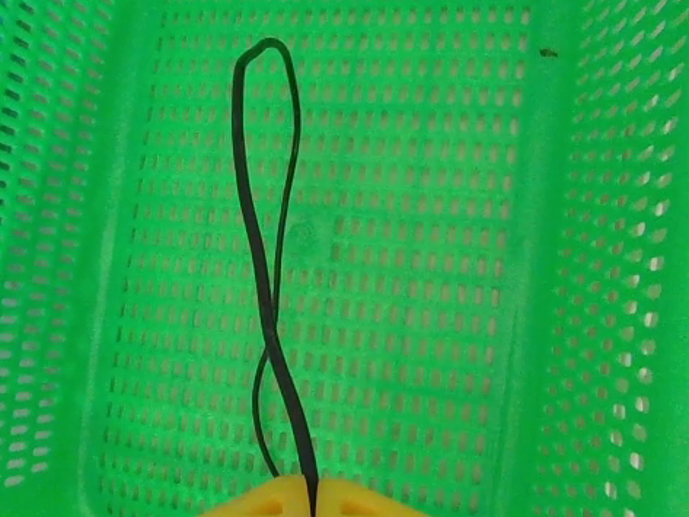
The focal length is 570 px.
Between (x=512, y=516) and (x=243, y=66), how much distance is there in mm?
216

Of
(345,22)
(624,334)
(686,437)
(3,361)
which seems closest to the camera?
(686,437)

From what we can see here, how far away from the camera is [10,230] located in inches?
8.81

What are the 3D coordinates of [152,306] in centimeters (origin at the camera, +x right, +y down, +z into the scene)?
(-8.8, 2.2, 25.5)

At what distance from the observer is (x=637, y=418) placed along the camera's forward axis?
15.0 centimetres

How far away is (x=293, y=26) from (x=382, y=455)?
0.190 metres

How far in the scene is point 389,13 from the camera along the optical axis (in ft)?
0.834

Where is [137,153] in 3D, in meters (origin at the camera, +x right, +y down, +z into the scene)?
(-0.097, -0.049, 0.265)

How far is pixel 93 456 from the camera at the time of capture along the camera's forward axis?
249mm

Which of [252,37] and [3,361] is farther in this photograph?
[252,37]

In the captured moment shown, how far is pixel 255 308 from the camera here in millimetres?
247

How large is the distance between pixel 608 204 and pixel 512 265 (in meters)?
0.054

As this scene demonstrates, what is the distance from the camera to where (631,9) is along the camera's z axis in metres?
0.186

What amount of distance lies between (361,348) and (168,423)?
3.69 inches

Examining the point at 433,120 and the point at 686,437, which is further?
the point at 433,120

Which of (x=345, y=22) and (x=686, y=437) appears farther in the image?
(x=345, y=22)

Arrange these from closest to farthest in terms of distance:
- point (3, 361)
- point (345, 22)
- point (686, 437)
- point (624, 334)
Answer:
point (686, 437)
point (624, 334)
point (3, 361)
point (345, 22)

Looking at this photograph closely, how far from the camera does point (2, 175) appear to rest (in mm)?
220

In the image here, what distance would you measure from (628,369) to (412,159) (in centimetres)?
12.2

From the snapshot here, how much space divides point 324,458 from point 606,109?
0.165 meters

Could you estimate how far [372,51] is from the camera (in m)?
0.253

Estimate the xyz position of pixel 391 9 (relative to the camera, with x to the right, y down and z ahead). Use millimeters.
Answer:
(20, -107, 254)

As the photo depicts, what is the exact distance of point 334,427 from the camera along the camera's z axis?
0.766ft
